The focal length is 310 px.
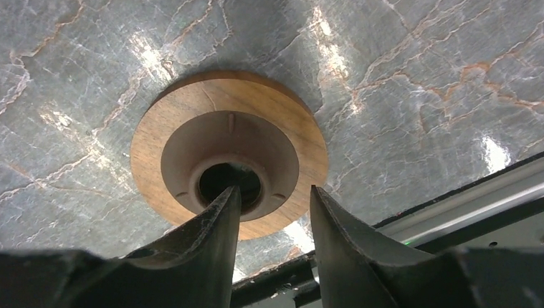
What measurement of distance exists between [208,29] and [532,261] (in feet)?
0.437

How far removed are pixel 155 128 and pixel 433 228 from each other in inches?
7.42

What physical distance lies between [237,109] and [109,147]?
7.5cm

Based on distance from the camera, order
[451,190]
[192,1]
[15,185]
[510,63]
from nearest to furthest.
[192,1]
[510,63]
[15,185]
[451,190]

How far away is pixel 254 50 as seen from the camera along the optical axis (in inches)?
5.51

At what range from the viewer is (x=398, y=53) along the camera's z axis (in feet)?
0.471

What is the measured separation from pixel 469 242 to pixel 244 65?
0.626 feet

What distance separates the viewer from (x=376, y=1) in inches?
5.17

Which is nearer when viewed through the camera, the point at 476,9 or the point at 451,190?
the point at 476,9

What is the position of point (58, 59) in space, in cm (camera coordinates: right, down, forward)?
(-9.4, -4.2, 13.8)

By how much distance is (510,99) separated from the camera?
0.523ft

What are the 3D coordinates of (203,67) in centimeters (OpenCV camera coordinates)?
(-3.1, -4.0, 14.3)

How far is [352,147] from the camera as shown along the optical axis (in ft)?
0.560

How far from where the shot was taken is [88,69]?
14.1cm

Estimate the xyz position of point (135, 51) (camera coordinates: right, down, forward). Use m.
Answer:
(-0.060, -0.045, 0.138)

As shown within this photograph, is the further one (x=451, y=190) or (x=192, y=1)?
(x=451, y=190)

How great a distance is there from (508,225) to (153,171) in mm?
226

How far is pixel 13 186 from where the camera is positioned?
173 mm

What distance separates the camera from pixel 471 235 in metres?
0.207

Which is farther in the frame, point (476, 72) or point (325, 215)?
point (476, 72)

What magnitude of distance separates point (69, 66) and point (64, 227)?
4.16 inches

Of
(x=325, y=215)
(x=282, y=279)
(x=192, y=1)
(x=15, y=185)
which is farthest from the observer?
(x=282, y=279)

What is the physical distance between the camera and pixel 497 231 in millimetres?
204
